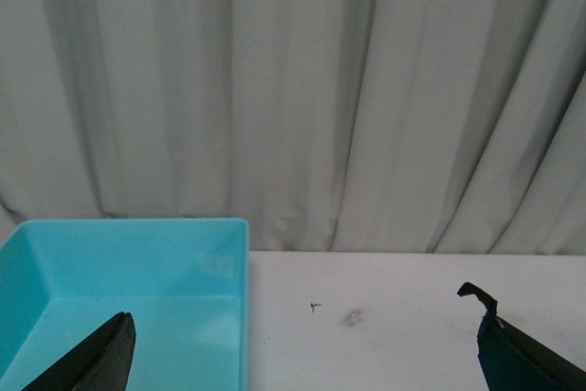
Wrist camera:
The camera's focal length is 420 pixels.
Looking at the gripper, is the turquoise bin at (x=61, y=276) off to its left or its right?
left
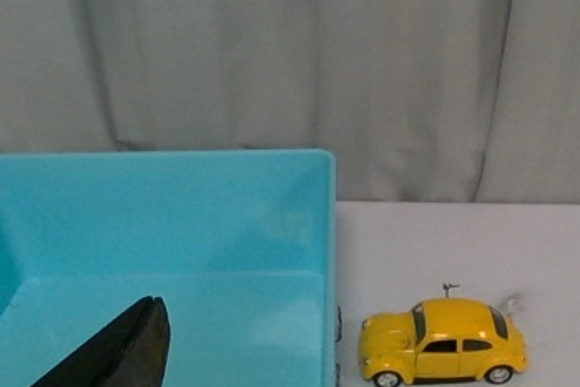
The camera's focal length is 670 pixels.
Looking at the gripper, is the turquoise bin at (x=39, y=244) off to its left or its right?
left
